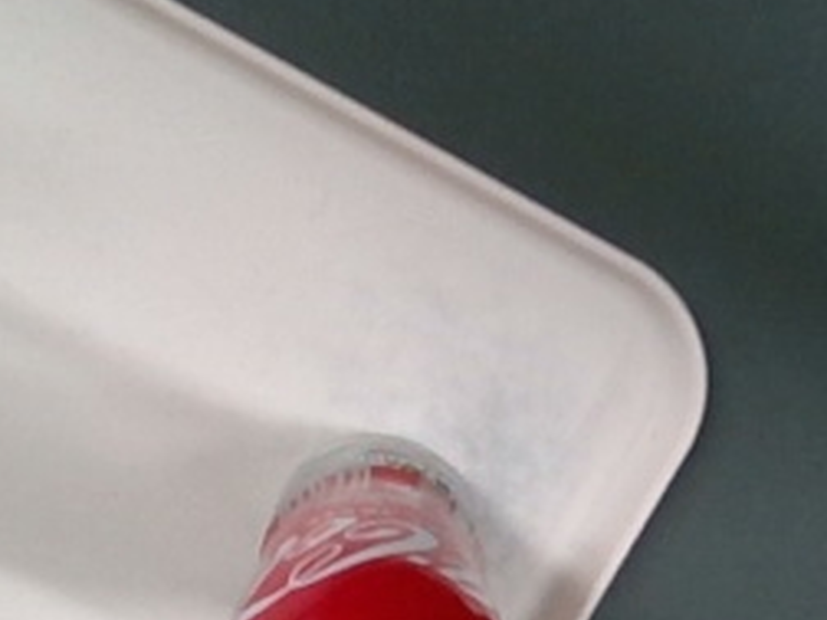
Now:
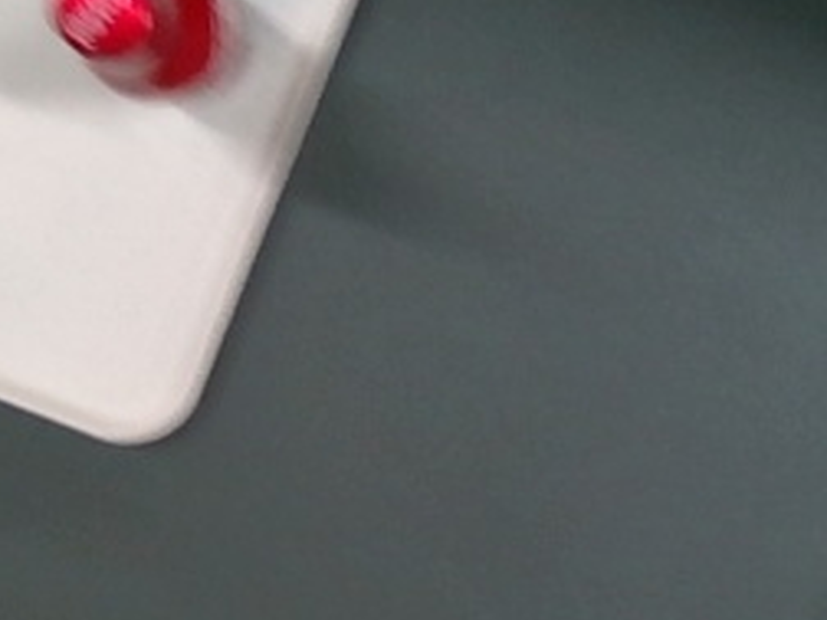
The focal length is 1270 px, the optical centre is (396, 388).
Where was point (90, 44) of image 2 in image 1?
out of view
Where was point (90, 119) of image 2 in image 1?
out of view
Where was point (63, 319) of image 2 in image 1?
out of view
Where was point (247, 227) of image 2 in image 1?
out of view
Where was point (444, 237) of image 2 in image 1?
out of view
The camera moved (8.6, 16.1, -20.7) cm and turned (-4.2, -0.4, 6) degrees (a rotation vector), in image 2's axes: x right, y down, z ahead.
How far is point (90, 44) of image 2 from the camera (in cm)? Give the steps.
Match in image 1: out of view, so can't triangulate
Depth ≈ 35.3 cm
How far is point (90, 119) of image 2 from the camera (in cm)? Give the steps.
Match in image 1: out of view, so can't triangulate
Depth ≈ 53.5 cm
